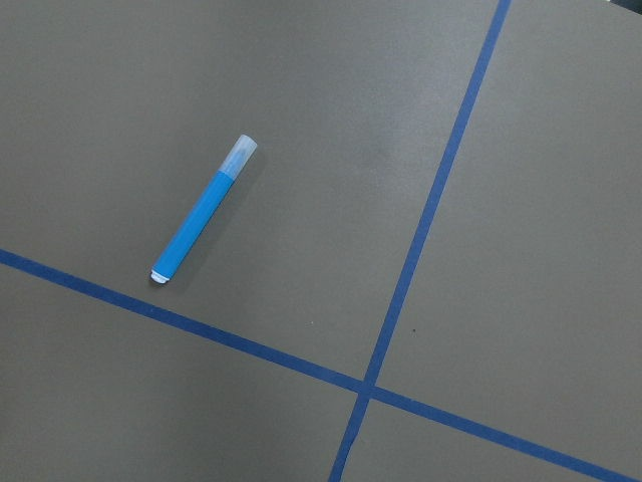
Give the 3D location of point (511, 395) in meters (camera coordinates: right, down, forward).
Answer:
(0.156, 0.128, 0.379)

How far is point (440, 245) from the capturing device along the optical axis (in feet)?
1.27

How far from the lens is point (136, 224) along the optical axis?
0.37 metres

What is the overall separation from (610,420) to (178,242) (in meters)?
0.38

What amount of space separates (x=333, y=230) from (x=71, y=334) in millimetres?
218

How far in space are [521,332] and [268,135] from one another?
267mm

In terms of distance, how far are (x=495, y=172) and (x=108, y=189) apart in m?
0.32

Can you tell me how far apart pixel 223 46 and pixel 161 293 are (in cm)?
21.0

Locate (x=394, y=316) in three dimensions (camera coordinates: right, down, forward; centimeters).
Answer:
(6.0, 6.3, 37.7)

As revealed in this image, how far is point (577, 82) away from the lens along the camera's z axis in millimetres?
414

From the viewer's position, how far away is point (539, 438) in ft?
1.24

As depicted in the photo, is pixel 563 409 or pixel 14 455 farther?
pixel 563 409

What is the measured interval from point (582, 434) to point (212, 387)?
30.5 centimetres

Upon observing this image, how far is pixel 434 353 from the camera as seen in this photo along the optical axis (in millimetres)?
377

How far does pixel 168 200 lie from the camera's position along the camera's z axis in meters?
0.37

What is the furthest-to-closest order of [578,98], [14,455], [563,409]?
[578,98] → [563,409] → [14,455]

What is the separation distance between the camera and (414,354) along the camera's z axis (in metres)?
0.38

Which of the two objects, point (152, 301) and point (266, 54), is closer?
point (152, 301)

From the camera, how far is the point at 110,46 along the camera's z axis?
379 mm

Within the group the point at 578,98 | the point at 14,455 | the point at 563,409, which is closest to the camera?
the point at 14,455

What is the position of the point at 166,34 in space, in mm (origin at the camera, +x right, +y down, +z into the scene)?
(-129, -170, 385)

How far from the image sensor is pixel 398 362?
14.72 inches
